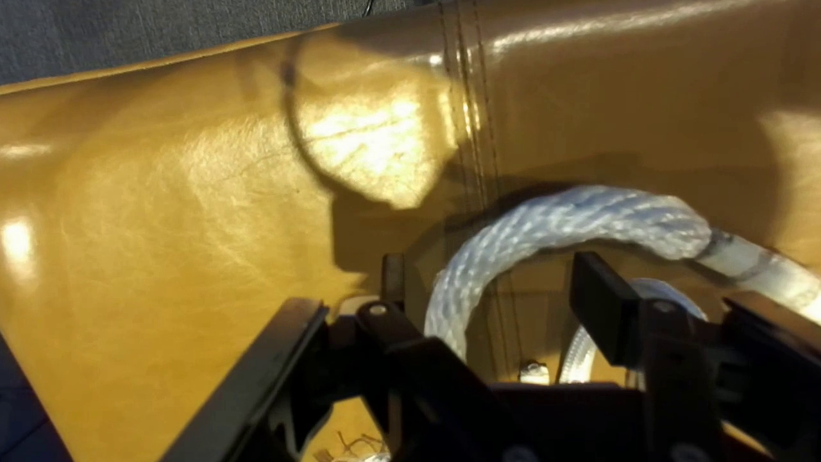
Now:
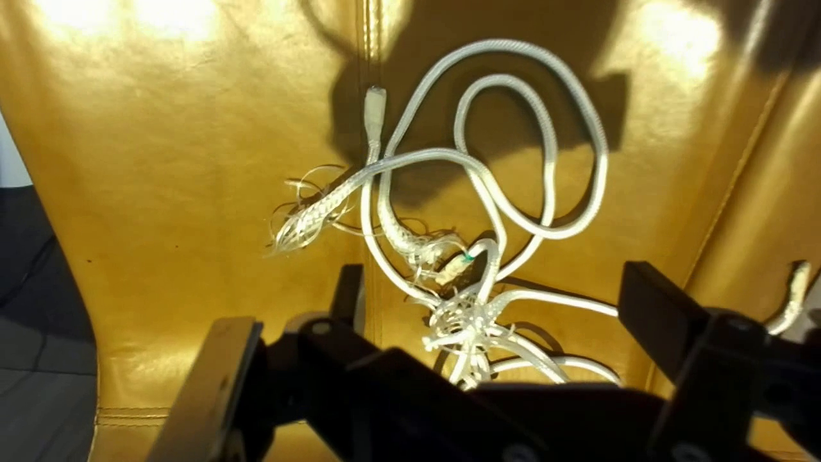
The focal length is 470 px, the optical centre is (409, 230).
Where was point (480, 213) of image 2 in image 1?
out of view
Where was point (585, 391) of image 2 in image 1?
on the gripper
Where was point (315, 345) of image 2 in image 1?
on the gripper
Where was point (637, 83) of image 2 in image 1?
out of view
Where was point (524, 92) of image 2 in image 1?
hidden
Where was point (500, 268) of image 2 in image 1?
out of view
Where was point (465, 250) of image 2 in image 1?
out of view
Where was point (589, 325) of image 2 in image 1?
out of view
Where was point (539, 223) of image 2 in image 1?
out of view
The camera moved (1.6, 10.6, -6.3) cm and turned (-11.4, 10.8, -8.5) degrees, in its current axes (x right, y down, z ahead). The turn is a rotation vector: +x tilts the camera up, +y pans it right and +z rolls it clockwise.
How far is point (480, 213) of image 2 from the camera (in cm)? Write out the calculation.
In image 1: out of view, so can't triangulate
Estimated depth ≈ 29.8 cm
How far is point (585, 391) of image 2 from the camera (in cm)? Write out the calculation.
In image 1: it moves with the camera, so can't triangulate
Estimated depth ≈ 9.2 cm
